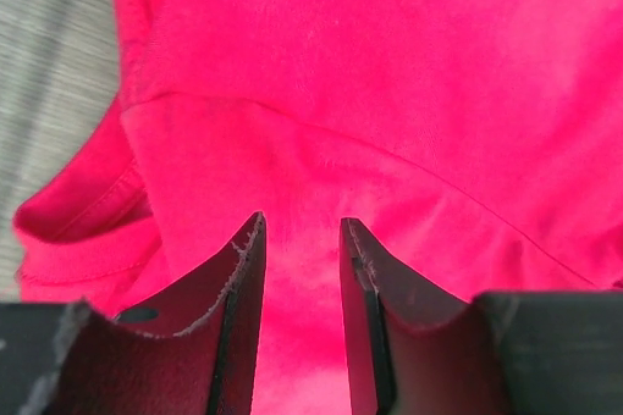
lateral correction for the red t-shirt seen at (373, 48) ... right
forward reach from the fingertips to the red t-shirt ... 0.069 meters
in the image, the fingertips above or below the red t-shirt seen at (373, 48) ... below
